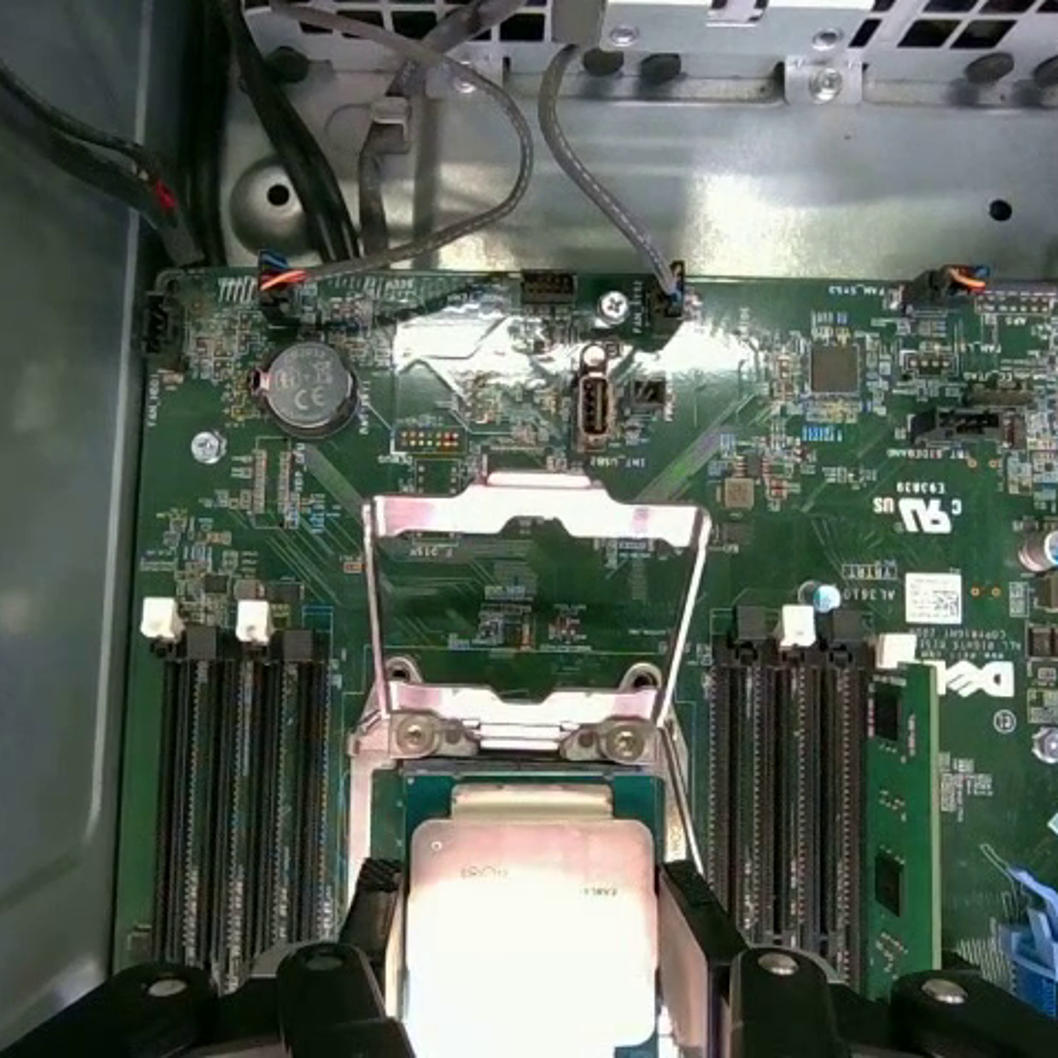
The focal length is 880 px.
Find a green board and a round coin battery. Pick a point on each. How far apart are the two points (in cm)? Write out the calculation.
Green board: pixel (829, 461), depth ≈ 20.3 cm
Round coin battery: pixel (309, 391), depth ≈ 20.0 cm
Difference across the image ≈ 12.2 cm
Depth difference = 20.3 - 20.0 = 0.3 cm
Total distance = √(difference across the image² + depth difference²) = √(12.2² + 0.3²) = 12.2 cm
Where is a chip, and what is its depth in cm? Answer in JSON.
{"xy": [527, 926], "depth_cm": 14.8}
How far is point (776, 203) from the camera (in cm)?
22.3
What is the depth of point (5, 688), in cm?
15.7
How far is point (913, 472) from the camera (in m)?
0.20
